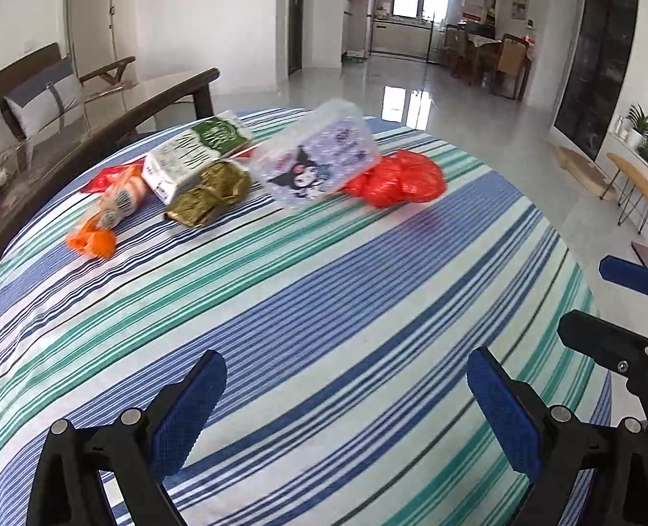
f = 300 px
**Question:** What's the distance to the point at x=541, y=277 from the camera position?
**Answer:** Roughly 19.4 cm

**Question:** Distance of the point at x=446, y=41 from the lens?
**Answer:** Roughly 374.9 cm

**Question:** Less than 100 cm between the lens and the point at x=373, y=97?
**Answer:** No

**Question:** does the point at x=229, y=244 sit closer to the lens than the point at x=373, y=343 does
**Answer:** No

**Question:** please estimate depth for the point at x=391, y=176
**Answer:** Roughly 22.1 cm

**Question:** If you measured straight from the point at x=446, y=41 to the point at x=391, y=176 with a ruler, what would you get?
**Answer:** Roughly 550.1 cm

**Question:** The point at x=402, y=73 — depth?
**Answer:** Roughly 315.9 cm

